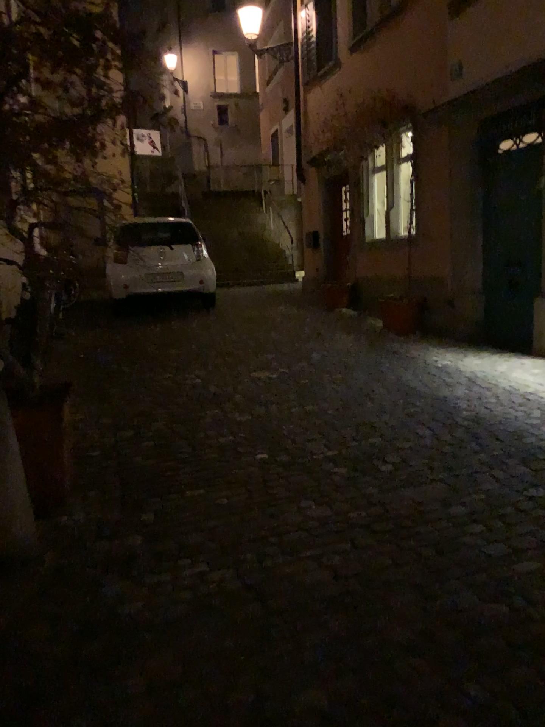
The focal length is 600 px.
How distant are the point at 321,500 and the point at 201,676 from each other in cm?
126

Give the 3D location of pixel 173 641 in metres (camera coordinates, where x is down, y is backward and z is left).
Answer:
(0.95, -2.01, 0.33)

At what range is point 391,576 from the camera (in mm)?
2295

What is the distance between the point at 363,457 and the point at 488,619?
1.50 m

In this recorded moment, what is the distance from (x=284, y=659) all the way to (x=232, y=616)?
291 mm

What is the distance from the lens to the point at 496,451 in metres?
3.41

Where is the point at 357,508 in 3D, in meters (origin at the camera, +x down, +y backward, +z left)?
(0.73, -2.87, -0.41)

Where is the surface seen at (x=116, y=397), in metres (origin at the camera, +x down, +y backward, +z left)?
(0.34, -4.86, 1.25)

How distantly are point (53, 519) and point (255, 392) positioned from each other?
219 cm

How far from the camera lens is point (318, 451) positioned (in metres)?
3.61

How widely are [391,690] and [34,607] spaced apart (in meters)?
1.34

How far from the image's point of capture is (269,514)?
9.47ft

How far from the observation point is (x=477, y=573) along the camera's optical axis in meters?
2.27

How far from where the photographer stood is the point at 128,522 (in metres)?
2.90

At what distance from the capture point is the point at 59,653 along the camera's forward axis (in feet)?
6.57

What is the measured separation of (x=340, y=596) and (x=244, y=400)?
255 cm

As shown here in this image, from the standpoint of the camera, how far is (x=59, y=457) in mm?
2922

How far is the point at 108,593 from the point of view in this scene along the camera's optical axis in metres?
2.32
